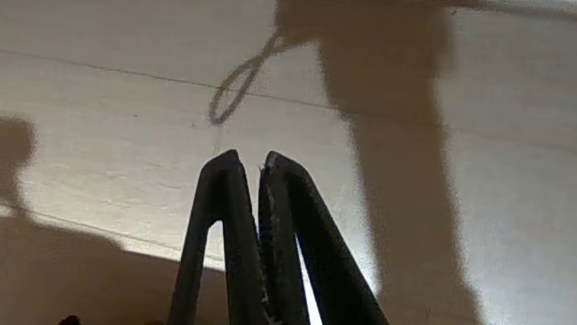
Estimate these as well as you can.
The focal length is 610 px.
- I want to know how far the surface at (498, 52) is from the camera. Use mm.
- It's about 678mm away.
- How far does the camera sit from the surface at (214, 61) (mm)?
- The surface at (214, 61) sits about 719mm away.
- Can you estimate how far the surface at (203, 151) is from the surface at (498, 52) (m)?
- Around 0.342m, point to point.
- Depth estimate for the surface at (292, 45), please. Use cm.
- Around 70.7cm.
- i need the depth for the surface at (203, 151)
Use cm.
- Close to 72.4cm.
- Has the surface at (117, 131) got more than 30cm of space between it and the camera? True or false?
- True
